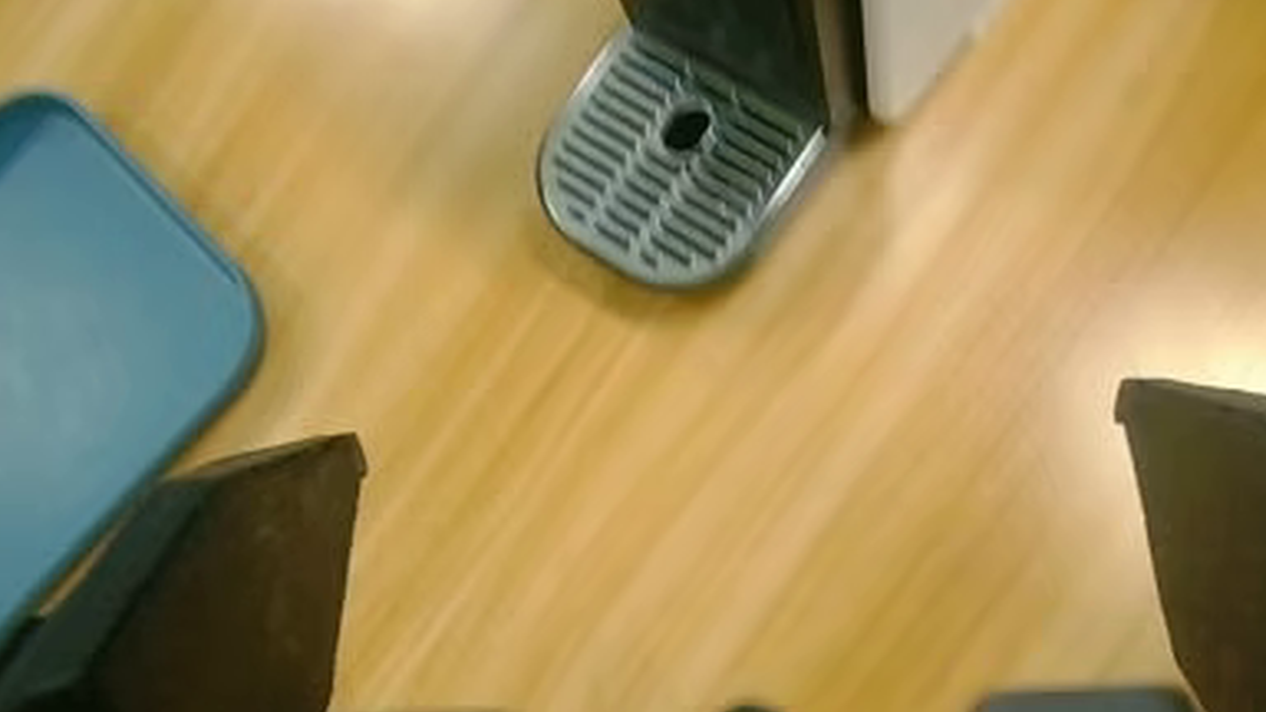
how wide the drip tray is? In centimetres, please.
Something like 8.4 centimetres.
